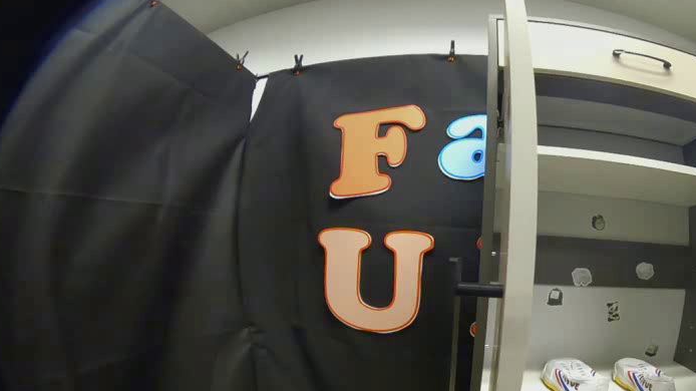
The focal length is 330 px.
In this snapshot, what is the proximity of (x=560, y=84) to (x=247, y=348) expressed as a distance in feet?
3.249

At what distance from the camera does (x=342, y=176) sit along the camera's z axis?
3.029 feet

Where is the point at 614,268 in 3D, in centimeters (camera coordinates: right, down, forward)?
(57.1, 15.8, 50.2)

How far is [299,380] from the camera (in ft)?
2.602

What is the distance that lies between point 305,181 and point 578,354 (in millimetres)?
897

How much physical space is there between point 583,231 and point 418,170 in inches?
18.03

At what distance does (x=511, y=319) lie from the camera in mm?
148

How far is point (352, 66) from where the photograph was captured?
1.066 m

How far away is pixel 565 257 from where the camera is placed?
557 mm

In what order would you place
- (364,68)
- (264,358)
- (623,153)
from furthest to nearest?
(364,68)
(264,358)
(623,153)

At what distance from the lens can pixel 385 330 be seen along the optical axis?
29.97 inches

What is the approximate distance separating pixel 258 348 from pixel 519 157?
33.94 inches

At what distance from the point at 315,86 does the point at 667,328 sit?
132.1cm

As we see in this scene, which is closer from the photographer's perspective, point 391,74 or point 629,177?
point 629,177

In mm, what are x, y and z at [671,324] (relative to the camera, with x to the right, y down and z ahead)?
(728, 306, 392)

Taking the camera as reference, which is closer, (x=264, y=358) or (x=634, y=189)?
(x=634, y=189)

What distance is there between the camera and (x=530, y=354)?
1.733 feet

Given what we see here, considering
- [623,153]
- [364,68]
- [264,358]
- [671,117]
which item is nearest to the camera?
[671,117]

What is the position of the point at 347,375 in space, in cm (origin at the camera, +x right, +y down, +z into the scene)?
(-3.4, 56.0, 77.5)

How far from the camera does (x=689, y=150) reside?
1.430ft

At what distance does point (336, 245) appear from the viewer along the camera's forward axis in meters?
0.860

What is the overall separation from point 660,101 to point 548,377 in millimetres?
645

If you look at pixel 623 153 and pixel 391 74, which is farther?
pixel 391 74
